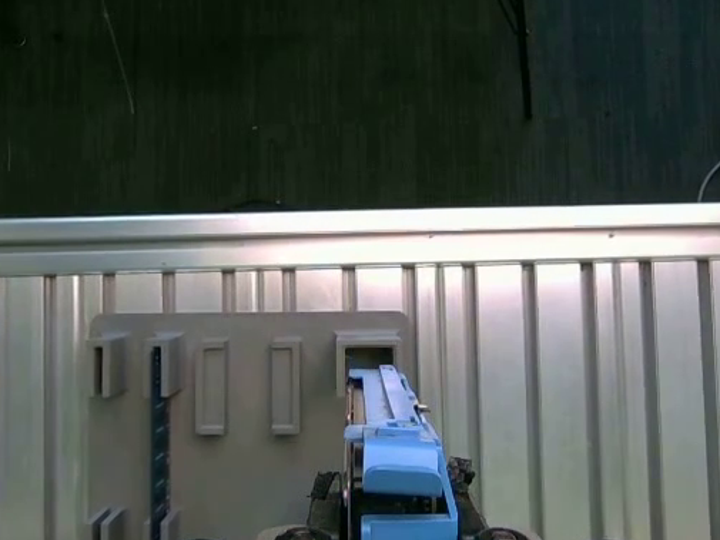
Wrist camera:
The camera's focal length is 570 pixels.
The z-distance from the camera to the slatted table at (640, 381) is 37 cm.
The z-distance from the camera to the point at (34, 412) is 36 cm.
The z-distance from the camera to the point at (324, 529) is 12 cm.
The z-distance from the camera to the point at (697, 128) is 121 cm.
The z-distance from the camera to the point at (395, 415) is 17 cm.
